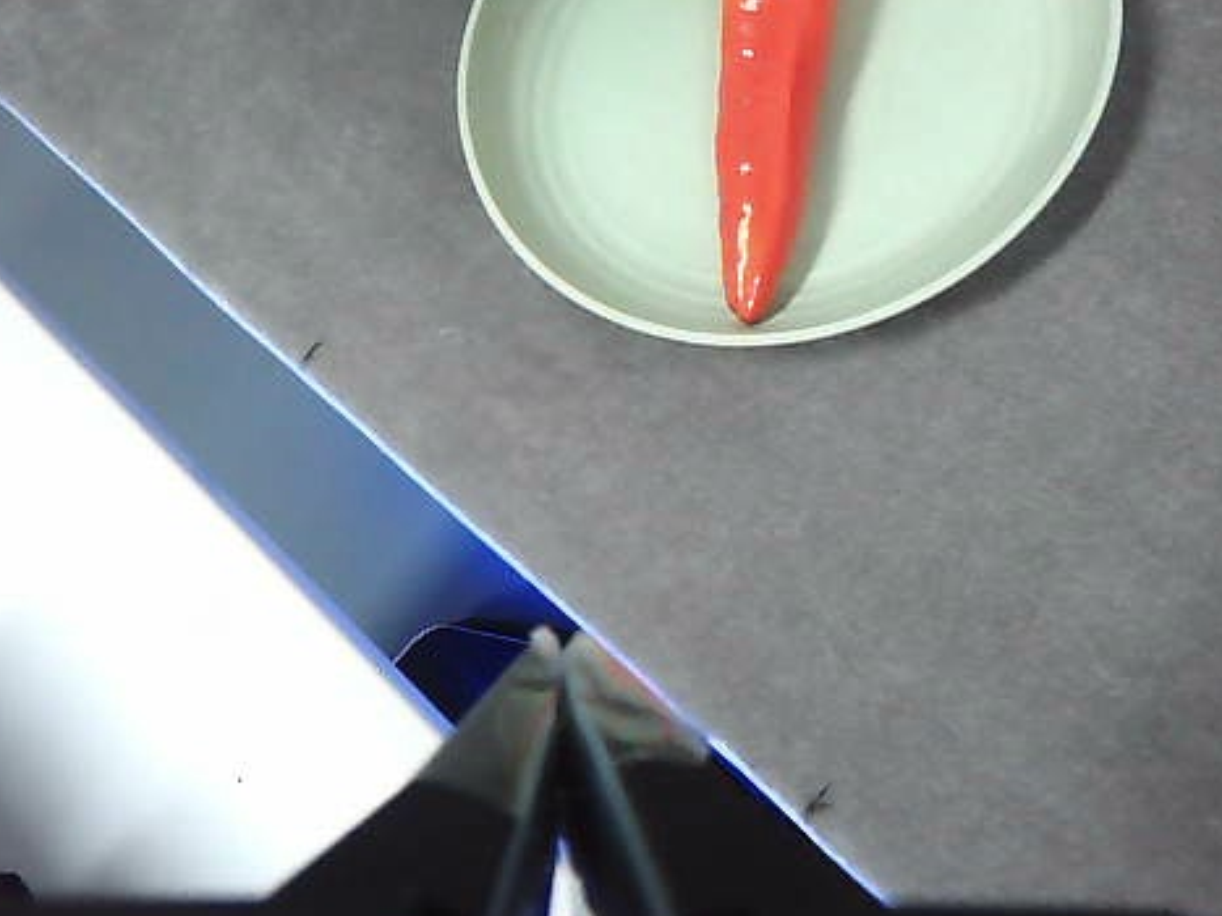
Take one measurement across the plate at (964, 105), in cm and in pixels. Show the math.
Actual span ≈ 19.5 cm
Edges: (456, 91), (1112, 78)
Span in the image = sqrt((1112 - 456)^2 + (91 - 78)^2) = 656 px
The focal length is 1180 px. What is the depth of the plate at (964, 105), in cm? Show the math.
Depth = focal length * actual span / span in the image = 1180 * 19.5 / 656 = 35.1 cm
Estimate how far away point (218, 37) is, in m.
0.451
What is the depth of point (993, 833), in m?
0.304
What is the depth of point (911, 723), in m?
0.316
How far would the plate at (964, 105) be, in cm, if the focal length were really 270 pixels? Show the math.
Depth = focal length * actual span / span in the image = 270 * 19.5 / 656 = 8.0 cm
